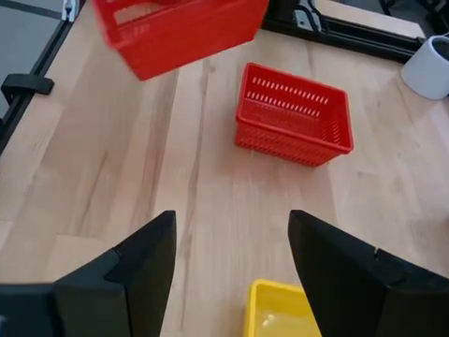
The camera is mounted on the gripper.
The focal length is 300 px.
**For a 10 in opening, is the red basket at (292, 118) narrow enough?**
Yep

